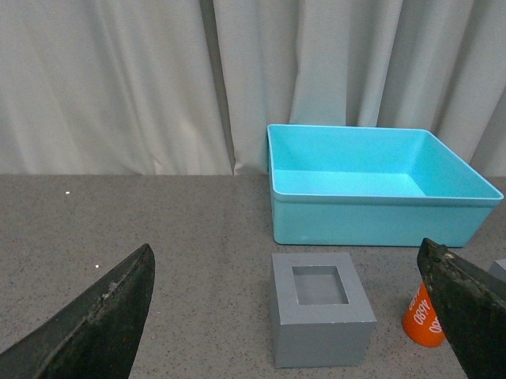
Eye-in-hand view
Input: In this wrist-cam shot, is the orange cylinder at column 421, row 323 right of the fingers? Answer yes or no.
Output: Yes
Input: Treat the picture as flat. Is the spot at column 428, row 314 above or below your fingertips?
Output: Below
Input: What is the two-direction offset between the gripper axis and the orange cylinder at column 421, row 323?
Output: Right 17.4 cm, down 22.7 cm
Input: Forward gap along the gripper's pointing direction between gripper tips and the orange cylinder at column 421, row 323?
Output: 14.7 cm
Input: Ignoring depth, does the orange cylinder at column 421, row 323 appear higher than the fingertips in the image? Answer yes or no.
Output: No
